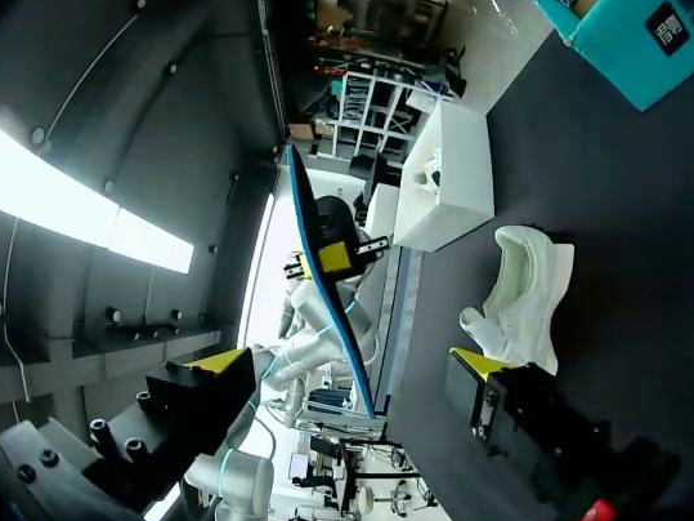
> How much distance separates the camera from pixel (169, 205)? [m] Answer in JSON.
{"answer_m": 3.01}
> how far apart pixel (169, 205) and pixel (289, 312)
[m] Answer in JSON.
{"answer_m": 2.63}
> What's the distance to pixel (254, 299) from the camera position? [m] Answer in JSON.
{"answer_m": 4.76}
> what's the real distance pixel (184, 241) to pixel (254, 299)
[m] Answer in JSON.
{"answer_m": 2.73}
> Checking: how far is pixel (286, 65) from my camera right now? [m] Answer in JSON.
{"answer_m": 3.24}
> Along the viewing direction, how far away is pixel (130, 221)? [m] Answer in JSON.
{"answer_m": 1.38}
